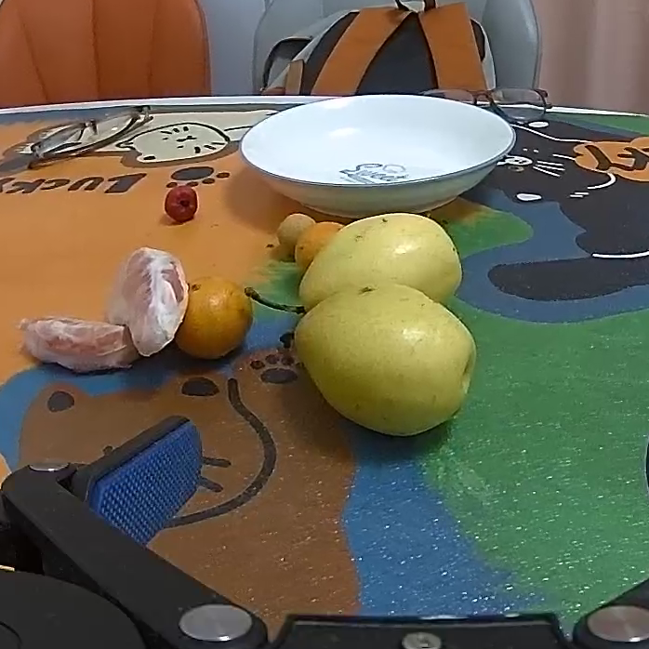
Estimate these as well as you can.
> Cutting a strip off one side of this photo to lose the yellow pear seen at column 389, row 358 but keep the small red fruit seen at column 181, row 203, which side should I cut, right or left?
Right
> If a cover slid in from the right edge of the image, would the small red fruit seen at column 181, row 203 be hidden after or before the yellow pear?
After
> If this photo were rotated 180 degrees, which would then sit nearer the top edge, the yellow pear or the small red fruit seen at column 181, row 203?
The yellow pear
